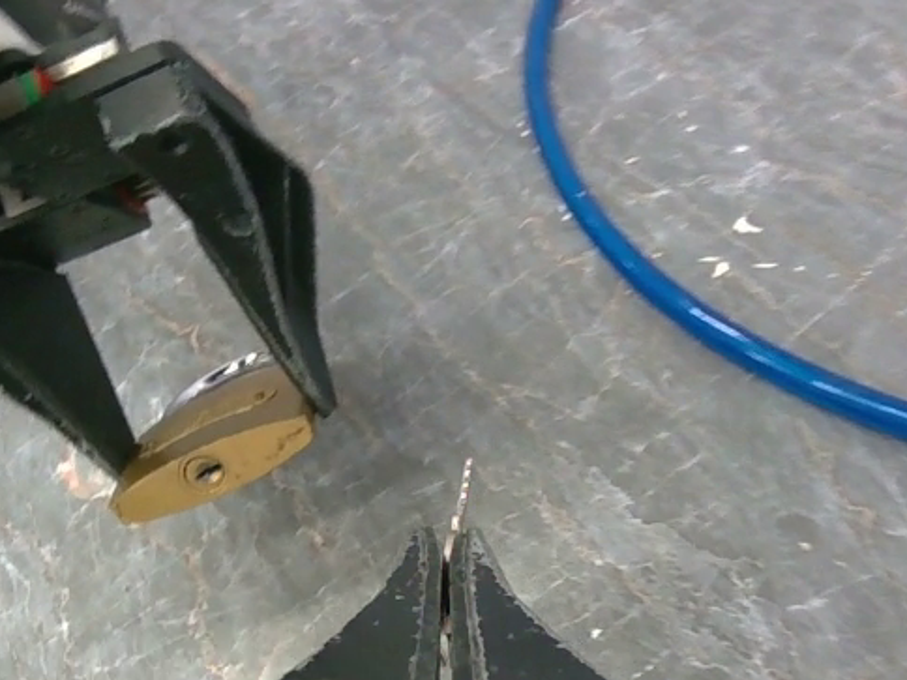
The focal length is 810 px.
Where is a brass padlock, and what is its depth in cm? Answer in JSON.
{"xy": [237, 422], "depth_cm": 25.2}
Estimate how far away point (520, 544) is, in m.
0.29
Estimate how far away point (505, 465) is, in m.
0.31
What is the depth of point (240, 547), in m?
0.31
